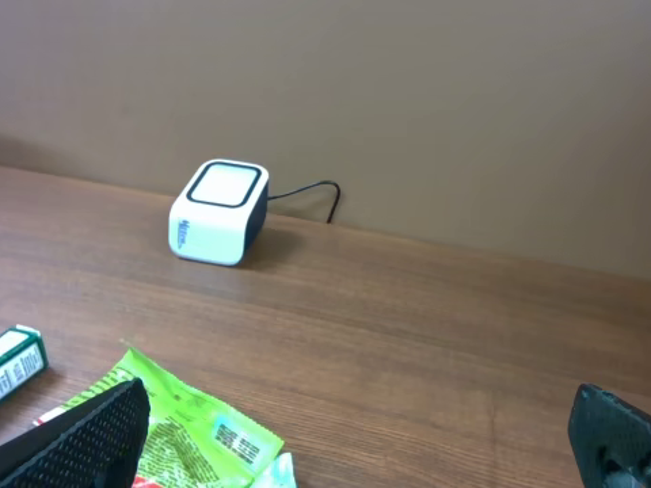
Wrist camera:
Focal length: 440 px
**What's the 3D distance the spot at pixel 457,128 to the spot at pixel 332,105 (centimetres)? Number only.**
16.5

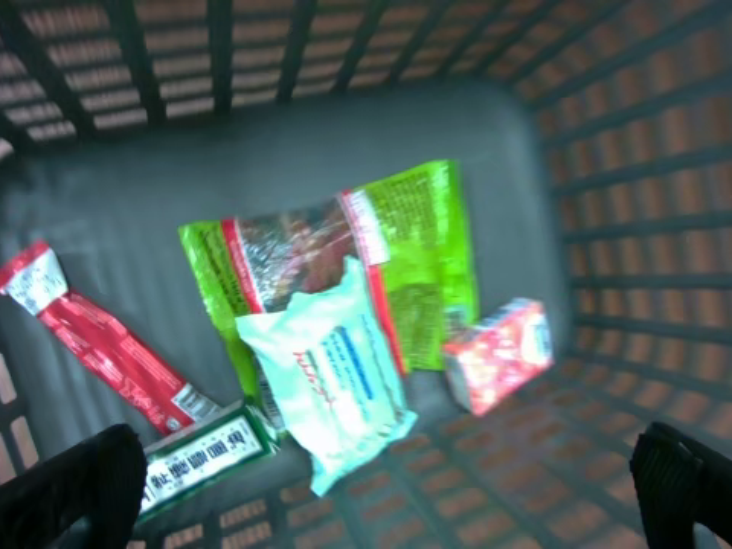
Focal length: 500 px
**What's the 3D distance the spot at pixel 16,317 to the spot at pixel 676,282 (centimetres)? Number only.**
37.0

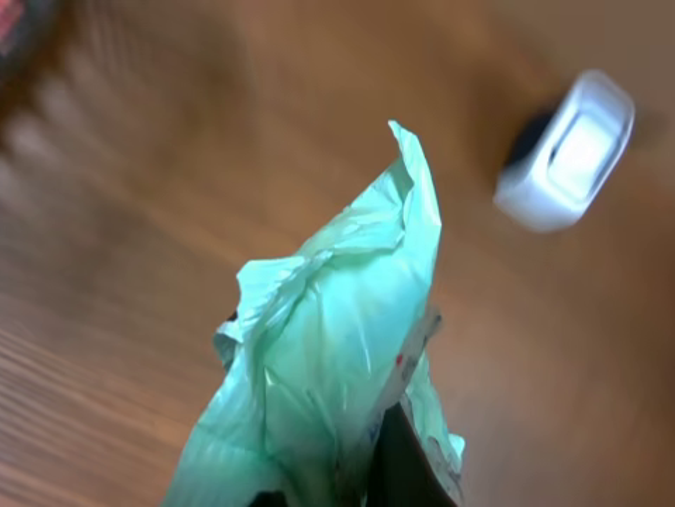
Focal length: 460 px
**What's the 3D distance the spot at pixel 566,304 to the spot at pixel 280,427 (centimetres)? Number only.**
54.1

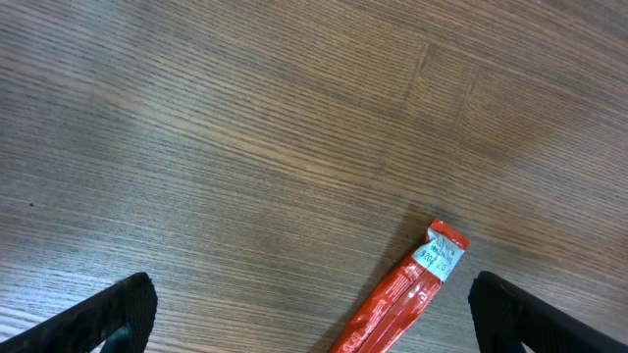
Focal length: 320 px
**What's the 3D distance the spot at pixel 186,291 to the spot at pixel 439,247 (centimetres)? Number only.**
15.3

